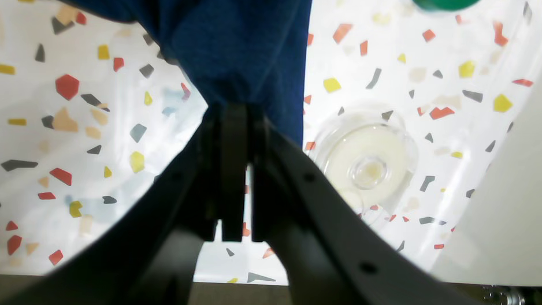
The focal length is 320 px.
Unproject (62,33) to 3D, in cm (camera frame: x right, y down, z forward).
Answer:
(-11.4, -6.5, 16.3)

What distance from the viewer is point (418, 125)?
0.245 m

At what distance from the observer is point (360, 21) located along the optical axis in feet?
0.665

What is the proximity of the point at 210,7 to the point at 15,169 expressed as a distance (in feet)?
0.510

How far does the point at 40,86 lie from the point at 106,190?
75 mm

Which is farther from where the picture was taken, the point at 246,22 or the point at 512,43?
the point at 512,43

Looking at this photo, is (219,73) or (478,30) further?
(478,30)

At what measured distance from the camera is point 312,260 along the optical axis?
0.069 meters

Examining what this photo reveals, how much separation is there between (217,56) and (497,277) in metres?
0.367

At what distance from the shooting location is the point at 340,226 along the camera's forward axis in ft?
0.223

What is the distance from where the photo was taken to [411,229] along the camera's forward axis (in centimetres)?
28.5

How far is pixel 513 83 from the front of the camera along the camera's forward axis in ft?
0.827

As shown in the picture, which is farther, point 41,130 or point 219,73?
point 41,130

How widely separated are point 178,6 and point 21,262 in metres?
0.202

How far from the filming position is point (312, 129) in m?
0.224

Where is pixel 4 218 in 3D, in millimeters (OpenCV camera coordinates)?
(-175, 43, 190)

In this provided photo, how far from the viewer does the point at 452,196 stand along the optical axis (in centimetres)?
28.2

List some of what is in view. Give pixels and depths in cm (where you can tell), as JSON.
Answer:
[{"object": "clear round spool", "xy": [367, 159]}, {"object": "t-shirt", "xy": [228, 15], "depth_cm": 15.8}]
